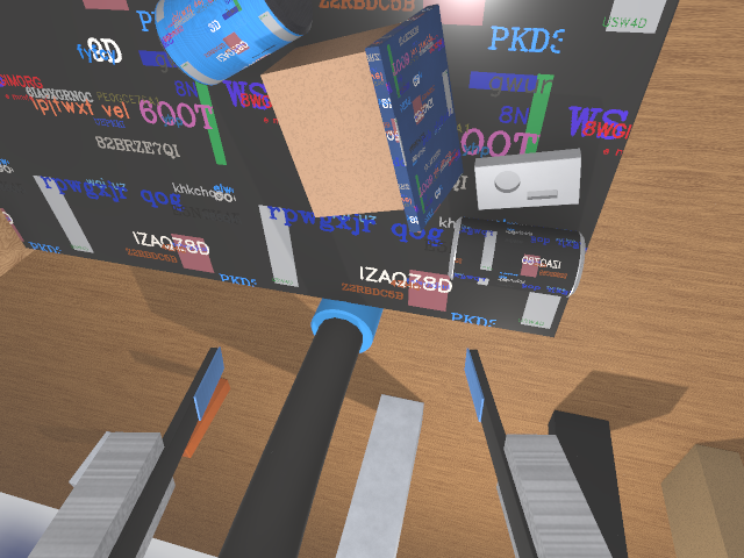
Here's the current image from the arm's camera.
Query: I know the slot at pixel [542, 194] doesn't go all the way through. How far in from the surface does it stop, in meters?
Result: 0.005 m
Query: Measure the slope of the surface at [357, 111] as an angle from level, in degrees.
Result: 0 deg
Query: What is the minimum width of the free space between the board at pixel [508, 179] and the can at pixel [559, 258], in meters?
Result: 0.010 m
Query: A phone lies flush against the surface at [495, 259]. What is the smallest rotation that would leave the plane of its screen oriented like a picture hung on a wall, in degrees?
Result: 63 deg
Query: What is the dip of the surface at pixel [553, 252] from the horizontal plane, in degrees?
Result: 52 deg
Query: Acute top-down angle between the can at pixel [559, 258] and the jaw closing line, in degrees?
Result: 1 deg
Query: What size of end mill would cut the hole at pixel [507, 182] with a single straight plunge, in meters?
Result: 0.023 m
